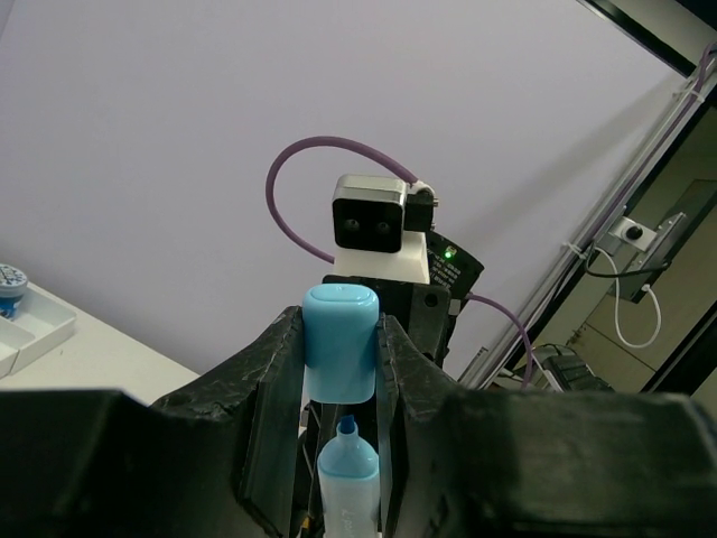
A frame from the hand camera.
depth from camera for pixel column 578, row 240 Looks like 74.9 cm.
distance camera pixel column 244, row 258 I'd say 78.5 cm.
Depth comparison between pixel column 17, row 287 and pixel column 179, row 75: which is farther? It would be pixel column 179, row 75.
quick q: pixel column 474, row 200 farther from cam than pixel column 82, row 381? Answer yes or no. yes
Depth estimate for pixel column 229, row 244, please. Roughly 78.1 cm.
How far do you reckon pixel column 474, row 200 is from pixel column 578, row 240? Straight line: 19.3 cm.
